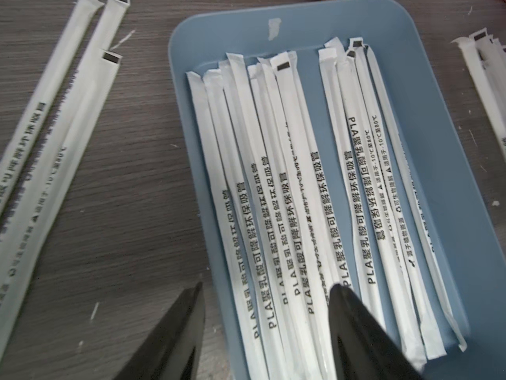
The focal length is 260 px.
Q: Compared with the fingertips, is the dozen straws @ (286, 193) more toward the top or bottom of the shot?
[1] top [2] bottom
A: 1
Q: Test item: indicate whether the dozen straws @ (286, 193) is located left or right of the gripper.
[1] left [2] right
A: 2
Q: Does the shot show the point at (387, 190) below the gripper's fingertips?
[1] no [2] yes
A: 1
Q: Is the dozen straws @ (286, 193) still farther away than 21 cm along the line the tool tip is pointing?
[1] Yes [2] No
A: 2
